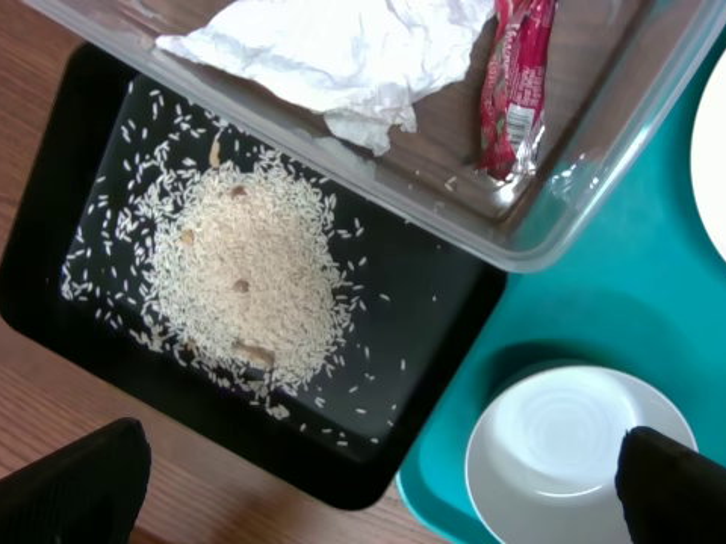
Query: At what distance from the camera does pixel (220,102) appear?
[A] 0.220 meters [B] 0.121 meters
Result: A
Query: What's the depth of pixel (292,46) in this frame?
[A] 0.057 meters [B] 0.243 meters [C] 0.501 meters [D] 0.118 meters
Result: B
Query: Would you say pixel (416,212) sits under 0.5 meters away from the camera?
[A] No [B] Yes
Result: B
